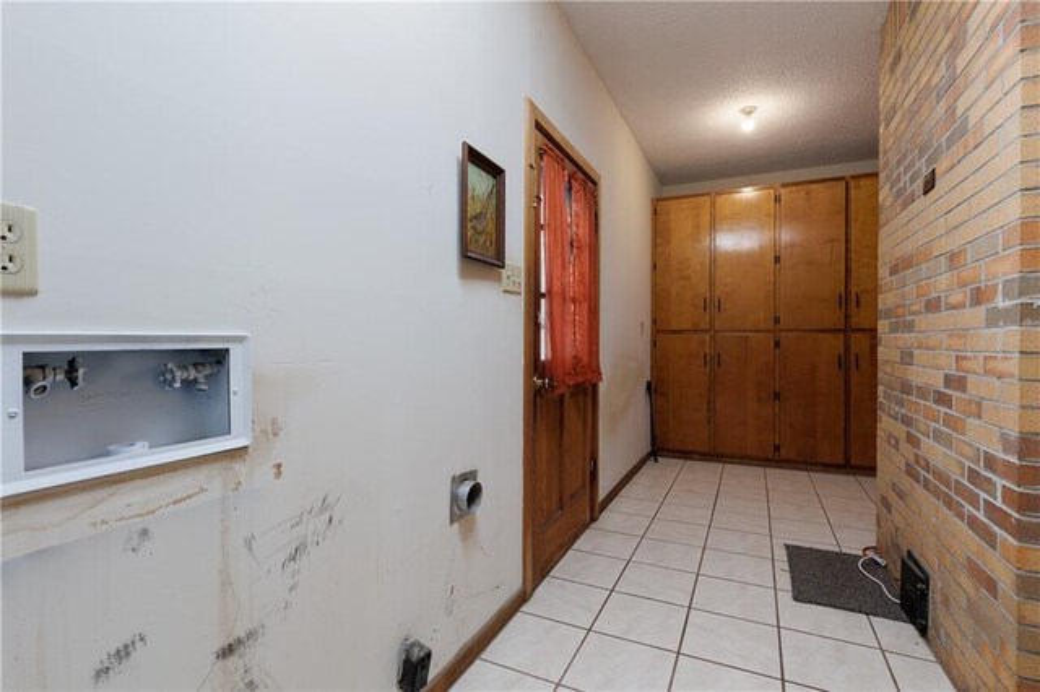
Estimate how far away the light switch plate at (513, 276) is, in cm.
190.5
